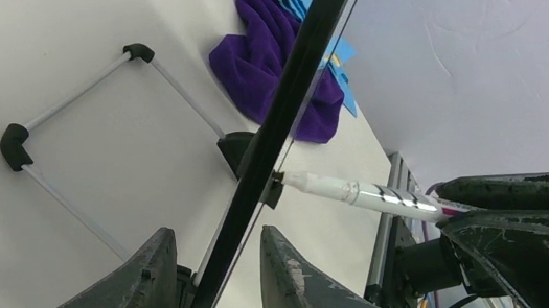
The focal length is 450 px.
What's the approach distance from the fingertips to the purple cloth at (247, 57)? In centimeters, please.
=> 30.6
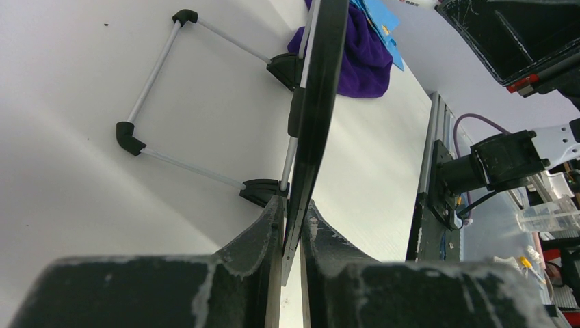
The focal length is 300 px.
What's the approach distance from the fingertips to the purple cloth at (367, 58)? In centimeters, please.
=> 33.7
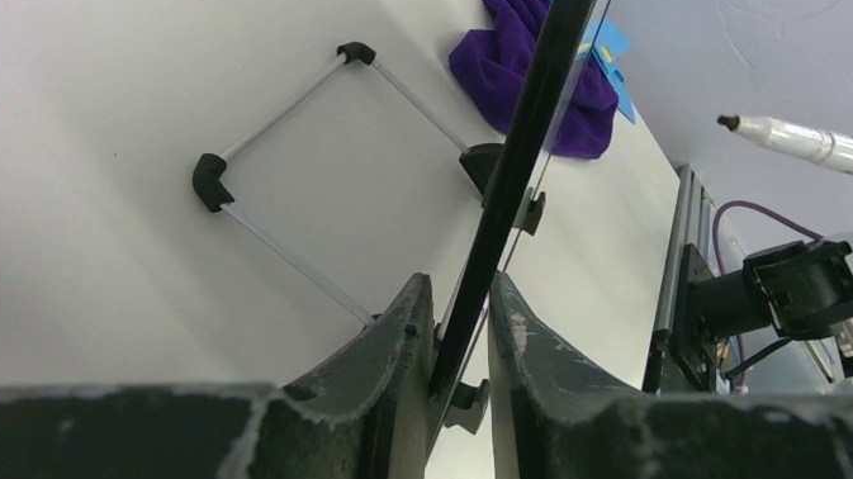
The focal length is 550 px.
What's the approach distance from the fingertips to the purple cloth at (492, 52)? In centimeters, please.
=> 31.2
